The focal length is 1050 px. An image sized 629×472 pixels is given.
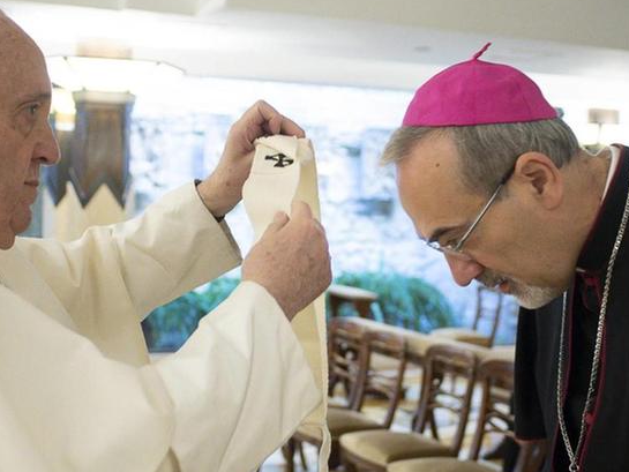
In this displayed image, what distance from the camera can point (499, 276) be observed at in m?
1.87

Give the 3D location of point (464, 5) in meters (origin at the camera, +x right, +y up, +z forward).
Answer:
(1.12, 1.72, 7.84)

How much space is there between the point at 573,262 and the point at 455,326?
12.1 metres

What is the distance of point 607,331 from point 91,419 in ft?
2.94

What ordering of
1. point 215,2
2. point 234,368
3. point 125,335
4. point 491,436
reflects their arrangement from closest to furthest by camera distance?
point 234,368 < point 125,335 < point 215,2 < point 491,436

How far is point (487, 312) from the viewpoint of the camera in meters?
13.6

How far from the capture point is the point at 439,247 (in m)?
1.88

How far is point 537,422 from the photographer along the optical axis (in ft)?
7.66

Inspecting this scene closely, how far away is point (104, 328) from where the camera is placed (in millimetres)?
2345

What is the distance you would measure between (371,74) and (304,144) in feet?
31.5

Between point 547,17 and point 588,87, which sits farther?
point 588,87

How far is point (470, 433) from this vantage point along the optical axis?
926 centimetres

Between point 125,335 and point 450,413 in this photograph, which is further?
point 450,413

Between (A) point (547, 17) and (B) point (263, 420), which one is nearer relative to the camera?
(B) point (263, 420)

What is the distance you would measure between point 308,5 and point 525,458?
3.66 metres

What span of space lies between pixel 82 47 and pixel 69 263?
6146 millimetres

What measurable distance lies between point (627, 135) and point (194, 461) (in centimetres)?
1188

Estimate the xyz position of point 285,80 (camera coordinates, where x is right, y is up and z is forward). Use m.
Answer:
(-0.32, 1.72, 11.61)

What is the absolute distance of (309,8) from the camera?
731 cm

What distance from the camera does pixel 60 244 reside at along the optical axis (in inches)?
94.4

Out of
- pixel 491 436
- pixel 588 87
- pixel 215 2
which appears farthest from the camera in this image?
pixel 588 87

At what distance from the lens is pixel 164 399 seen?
1.48m

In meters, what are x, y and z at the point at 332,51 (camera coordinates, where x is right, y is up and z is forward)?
(0.16, 1.57, 8.95)
